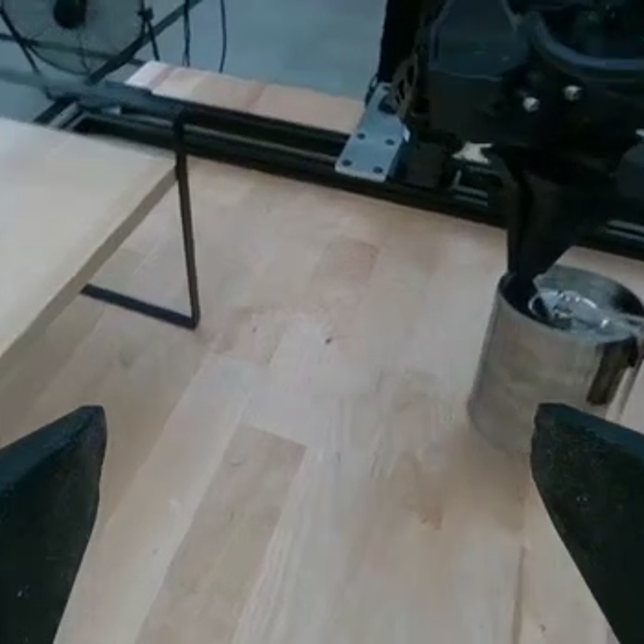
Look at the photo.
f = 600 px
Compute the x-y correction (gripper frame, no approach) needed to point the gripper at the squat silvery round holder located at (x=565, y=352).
16.0 cm right and 7.4 cm down

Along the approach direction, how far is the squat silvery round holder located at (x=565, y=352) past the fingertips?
20.6 cm

